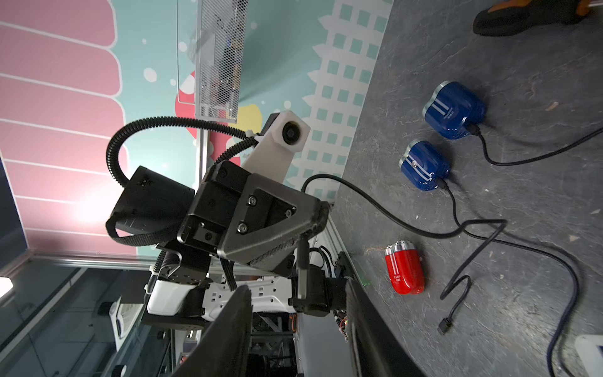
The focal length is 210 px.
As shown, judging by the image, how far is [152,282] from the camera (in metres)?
0.321

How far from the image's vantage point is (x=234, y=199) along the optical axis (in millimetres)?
186

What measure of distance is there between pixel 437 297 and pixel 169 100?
70.7 centimetres

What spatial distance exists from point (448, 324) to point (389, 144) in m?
0.293

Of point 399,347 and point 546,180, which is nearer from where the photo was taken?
point 399,347

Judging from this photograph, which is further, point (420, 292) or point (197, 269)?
point (420, 292)

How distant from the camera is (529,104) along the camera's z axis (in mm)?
214

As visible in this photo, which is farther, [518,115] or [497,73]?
[497,73]

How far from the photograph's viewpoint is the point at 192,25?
509 mm

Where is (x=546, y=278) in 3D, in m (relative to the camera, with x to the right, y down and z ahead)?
(0.223, 0.080, 0.188)

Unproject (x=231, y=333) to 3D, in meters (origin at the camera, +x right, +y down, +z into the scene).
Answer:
(-0.021, 0.046, 0.069)

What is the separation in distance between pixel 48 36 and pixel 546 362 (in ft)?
3.194

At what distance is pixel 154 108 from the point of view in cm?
57.7

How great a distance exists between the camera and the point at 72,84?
0.534 meters

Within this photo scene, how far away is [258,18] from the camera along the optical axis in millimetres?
527

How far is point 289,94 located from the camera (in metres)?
0.605

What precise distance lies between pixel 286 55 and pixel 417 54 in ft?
1.055

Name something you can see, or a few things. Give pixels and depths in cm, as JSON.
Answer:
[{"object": "red electric shaver", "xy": [404, 272], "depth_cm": 31.3}]
